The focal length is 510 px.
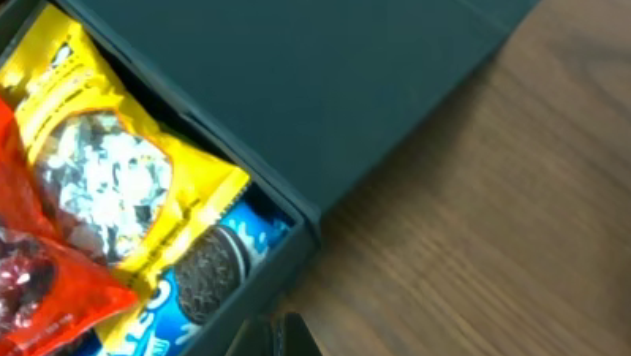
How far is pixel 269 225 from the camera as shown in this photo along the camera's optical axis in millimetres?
253

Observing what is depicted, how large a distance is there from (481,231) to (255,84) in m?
0.146

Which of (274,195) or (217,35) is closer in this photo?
(274,195)

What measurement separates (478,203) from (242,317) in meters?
0.142

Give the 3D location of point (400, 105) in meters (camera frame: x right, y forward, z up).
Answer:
(0.041, 0.257, 0.036)

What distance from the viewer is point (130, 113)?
0.845 ft

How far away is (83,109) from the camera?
0.838 feet

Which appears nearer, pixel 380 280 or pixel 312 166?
pixel 312 166

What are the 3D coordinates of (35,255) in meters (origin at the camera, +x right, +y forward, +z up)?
(-0.131, 0.229, -0.036)

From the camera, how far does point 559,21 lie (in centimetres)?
31.2

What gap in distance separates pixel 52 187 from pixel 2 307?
63 millimetres

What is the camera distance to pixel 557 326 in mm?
273

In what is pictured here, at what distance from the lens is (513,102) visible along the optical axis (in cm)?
30.2

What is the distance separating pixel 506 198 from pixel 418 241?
0.175ft

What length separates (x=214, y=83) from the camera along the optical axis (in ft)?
0.778

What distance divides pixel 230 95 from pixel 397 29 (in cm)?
11.0

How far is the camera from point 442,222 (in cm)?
28.9

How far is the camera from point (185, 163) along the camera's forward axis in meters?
0.245

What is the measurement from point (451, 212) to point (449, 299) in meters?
0.047

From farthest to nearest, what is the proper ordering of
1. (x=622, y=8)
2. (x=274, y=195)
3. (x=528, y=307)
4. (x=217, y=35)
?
(x=622, y=8)
(x=528, y=307)
(x=217, y=35)
(x=274, y=195)

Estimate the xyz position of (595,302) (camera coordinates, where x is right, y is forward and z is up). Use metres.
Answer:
(0.141, 0.275, -0.063)

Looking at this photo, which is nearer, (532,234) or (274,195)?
(274,195)

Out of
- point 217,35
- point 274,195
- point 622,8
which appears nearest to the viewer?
point 274,195
